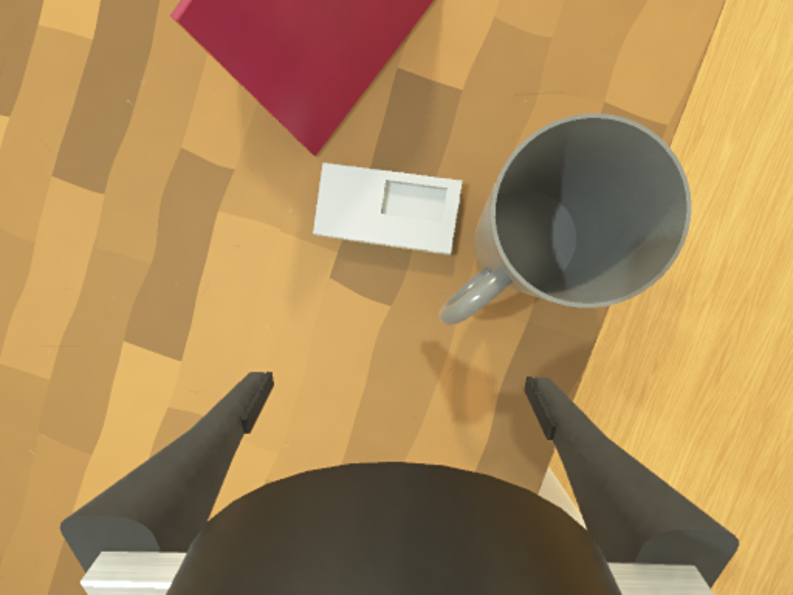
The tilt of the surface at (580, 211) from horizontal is 86 degrees.
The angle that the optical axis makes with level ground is 85 degrees.
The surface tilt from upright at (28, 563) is 90 degrees.
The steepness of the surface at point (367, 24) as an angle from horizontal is 69 degrees.
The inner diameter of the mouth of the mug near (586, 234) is 7 centimetres.
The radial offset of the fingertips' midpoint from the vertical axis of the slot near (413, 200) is 9 centimetres.
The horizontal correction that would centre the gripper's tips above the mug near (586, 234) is 10 centimetres.
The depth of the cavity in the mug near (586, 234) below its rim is 9 centimetres.
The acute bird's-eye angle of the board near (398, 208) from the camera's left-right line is 9 degrees.
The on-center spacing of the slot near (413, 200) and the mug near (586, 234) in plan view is 8 centimetres.
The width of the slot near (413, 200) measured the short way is 2 centimetres.
